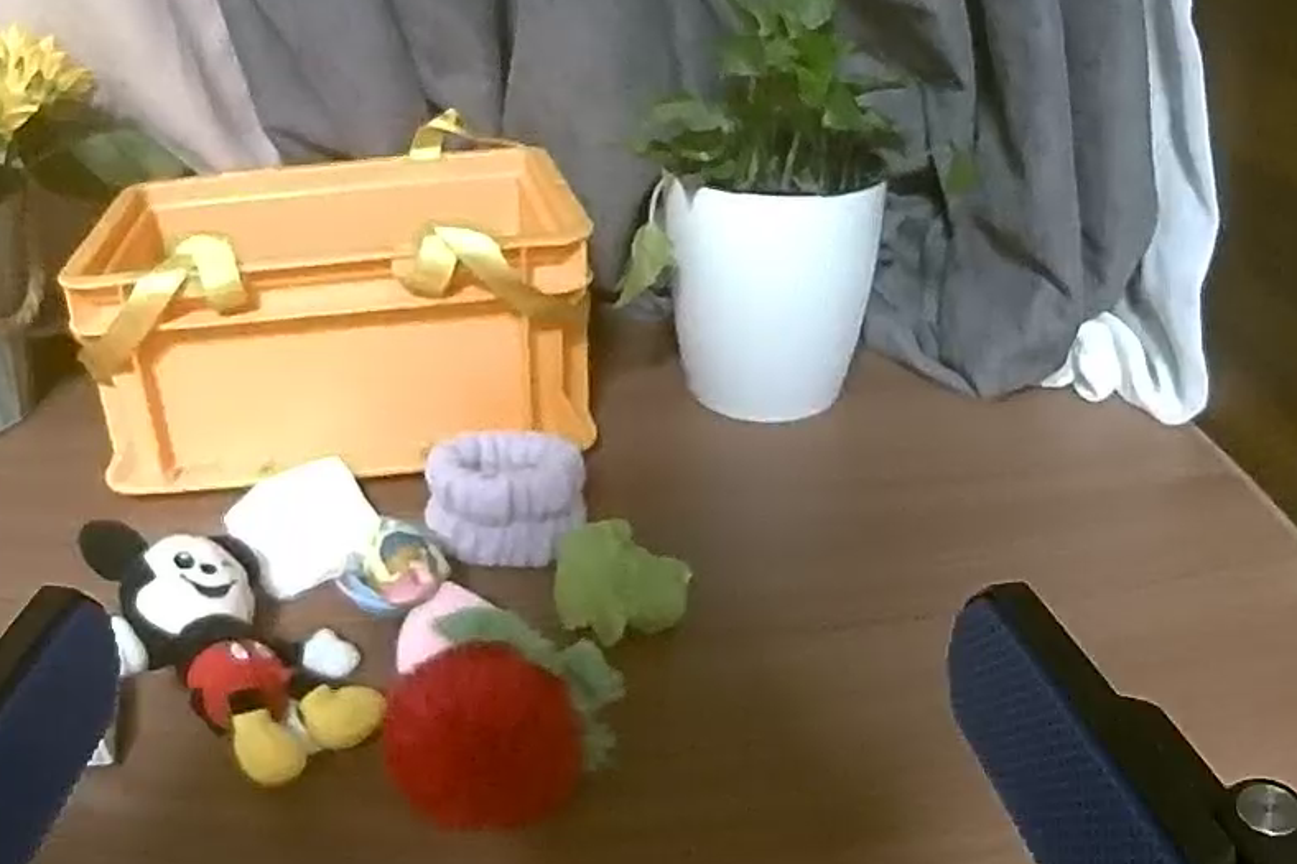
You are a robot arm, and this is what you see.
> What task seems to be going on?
The gripper seems to be about to tidy the small items on the table, perhaps into the crate.
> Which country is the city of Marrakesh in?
Marrakesh is in Morocco.
> How far off is the green plush at [624, 578] from whoever took this picture, in cm? A rough figure will do. Leave out the unit.
43
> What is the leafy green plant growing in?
A white pot.
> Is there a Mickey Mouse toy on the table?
Yes, a Mickey Mouse toy is lying on the table.
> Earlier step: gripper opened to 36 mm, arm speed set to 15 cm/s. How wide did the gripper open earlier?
36 mm.
> Quick check: width of the purple scrunchie at [509, 496], in cm? A rough figure will do. Leave out the unit.
8
